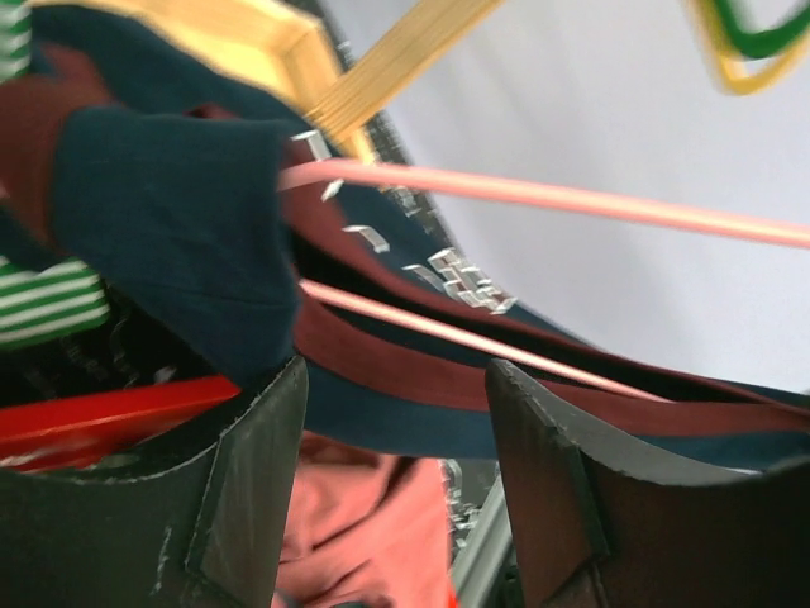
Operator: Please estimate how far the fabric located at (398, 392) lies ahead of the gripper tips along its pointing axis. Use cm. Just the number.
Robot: 0.5
